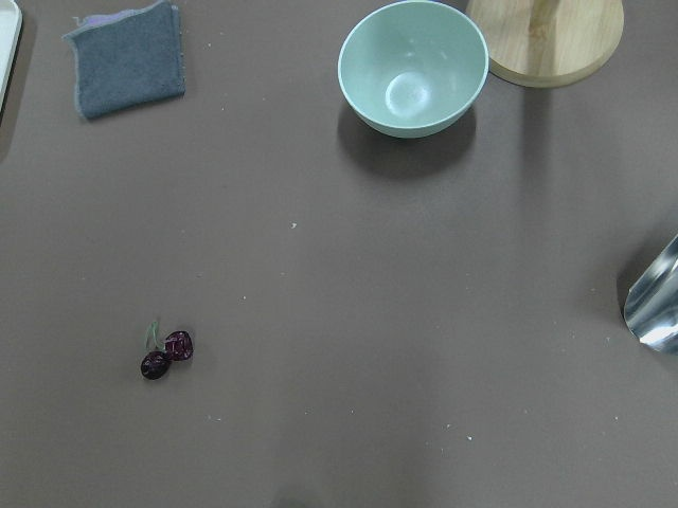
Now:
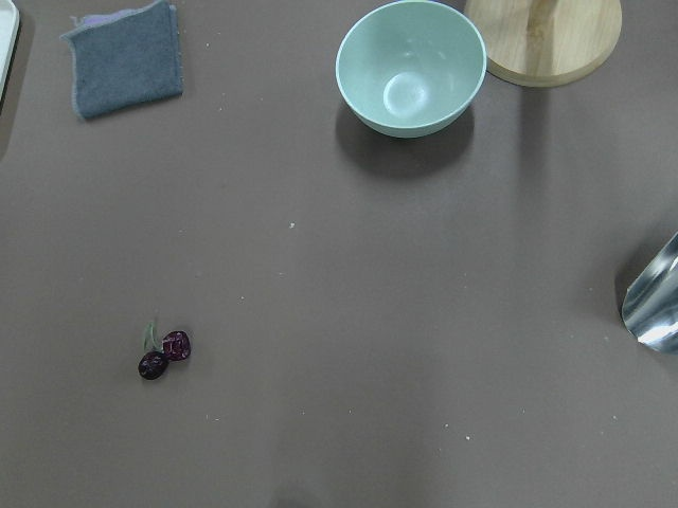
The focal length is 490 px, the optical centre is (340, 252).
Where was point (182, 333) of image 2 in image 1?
[184, 333]
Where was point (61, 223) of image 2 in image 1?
[64, 223]
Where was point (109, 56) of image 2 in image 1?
[111, 56]
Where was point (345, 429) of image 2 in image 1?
[347, 429]
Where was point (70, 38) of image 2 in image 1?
[72, 38]
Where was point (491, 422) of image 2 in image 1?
[492, 423]
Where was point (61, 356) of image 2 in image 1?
[64, 355]
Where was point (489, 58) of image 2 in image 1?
[491, 59]
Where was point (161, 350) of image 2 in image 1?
[163, 350]
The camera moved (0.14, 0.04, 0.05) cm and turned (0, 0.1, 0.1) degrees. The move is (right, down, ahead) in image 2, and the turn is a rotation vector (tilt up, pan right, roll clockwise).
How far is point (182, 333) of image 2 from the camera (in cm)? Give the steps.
In image 1: (184, 333)
Lens distortion: small
Corrected for the turn = (184, 333) rotated by (0, -0.1, -0.1) degrees = (183, 333)
Shift in x = 183 − 182 = 1 px, too small to triangulate
Depth by eye ≈ 45.1 cm
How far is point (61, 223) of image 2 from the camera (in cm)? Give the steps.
In image 1: (64, 223)
Lens distortion: small
Corrected for the turn = (64, 223) rotated by (0, -0.1, -0.1) degrees = (63, 223)
Shift in x = 63 − 61 = 2 px, too small to triangulate
Depth by eye ≈ 51.8 cm
